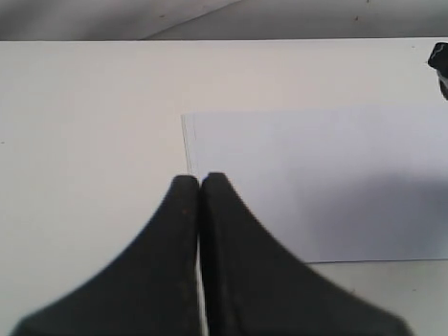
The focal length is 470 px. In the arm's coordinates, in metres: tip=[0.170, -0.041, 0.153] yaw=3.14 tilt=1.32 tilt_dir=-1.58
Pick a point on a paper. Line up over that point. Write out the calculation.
Paper: at (370, 184)
Going straight down, the gripper lands: below the image
Offset right in the image ~ 0.177 m
Offset up in the image ~ 0.250 m
Image right, in the arm's axes = (cos(yaw), sin(yaw)) = (cos(3.14), sin(3.14)) = (-1.000, 0.002)
Image up, in the arm's axes = (-sin(yaw), cos(yaw)) = (-0.002, -1.000)
Move = offset right * image right + offset up * image up = 0.177 * (-1.000, 0.002) + 0.250 * (-0.002, -1.000) = (-0.177, -0.250) m
Target = tip + move = (0.170, -0.041) + (-0.177, -0.250) = (-0.007, -0.291) m
Distance to move = sqrt((-0.177)**2 + (-0.250)**2) = 0.306 m
Lined up already (within 0.02 m)? 0.306 >= 0.02, so no
